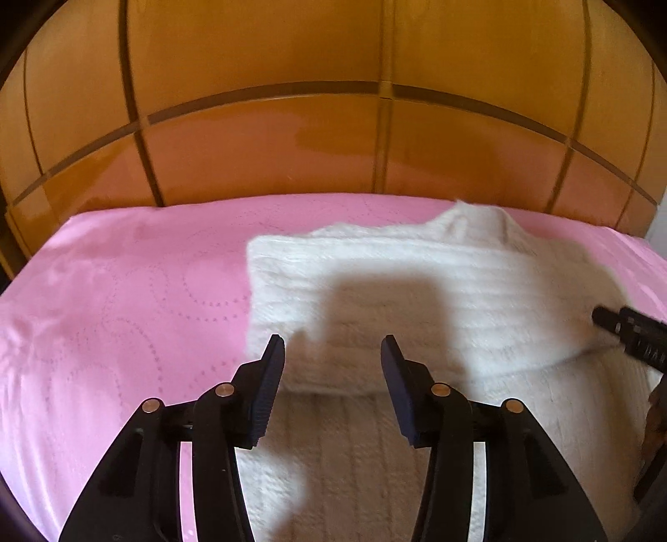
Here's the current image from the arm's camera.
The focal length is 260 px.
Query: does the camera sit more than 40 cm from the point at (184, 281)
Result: No
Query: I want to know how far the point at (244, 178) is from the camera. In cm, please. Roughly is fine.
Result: The camera is 39 cm from the point at (244, 178).
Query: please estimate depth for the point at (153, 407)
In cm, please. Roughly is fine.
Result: The depth is 6 cm.
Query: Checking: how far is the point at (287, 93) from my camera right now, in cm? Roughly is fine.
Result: It's 31 cm away.
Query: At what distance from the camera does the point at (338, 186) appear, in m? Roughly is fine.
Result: It's 0.41 m away.
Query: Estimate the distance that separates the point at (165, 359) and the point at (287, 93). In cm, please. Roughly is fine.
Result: Roughly 37 cm in a straight line.
